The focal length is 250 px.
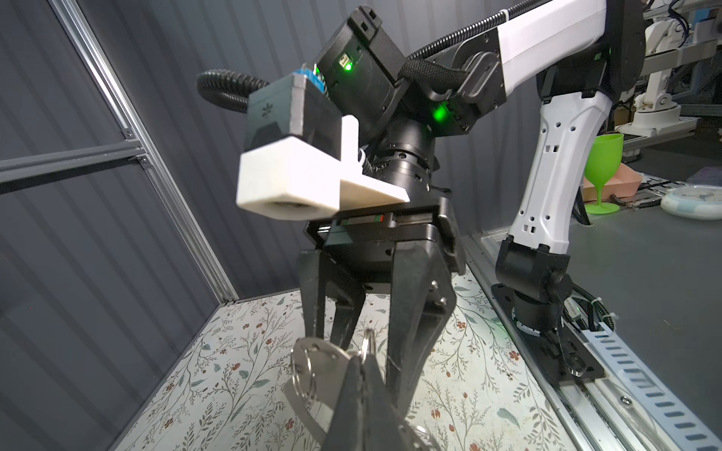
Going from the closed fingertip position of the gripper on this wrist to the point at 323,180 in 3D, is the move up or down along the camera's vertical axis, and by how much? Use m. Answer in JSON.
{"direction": "up", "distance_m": 0.067}

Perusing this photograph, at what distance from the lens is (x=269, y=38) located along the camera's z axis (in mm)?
549

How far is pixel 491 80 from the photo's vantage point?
19.5cm

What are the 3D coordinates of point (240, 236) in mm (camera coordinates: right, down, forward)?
(-356, 29, 748)

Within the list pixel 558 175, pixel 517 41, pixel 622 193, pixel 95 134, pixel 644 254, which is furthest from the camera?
pixel 622 193

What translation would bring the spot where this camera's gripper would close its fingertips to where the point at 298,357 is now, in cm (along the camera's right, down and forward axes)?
(-3.0, 0.9, 2.8)

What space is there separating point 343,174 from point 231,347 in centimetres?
63.3

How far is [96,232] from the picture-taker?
20.44 inches

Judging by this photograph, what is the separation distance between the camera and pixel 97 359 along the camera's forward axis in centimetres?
48.1

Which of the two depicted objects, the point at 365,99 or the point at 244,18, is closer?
the point at 365,99

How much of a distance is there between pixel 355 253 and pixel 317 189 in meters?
0.075

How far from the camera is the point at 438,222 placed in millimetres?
140

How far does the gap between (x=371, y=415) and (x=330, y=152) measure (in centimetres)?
8.2

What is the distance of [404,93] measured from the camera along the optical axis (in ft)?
0.670

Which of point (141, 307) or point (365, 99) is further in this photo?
point (141, 307)

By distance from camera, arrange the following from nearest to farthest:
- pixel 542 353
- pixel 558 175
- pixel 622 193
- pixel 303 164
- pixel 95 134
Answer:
pixel 303 164
pixel 558 175
pixel 542 353
pixel 95 134
pixel 622 193

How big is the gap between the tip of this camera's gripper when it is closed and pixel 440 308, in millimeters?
78

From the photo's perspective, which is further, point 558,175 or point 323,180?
point 558,175

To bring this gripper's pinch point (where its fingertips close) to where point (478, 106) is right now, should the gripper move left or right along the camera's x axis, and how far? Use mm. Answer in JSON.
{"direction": "right", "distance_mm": 92}

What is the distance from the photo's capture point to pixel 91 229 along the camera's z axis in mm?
511

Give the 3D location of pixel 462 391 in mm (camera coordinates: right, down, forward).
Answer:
(148, 227, 370)

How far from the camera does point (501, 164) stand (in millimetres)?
633

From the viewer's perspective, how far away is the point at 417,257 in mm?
129

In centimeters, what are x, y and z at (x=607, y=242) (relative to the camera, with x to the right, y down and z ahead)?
(53.0, 3.3, 54.4)

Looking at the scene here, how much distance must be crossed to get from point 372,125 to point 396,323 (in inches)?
4.91

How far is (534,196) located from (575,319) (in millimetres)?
222

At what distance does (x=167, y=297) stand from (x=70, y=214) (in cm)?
25.7
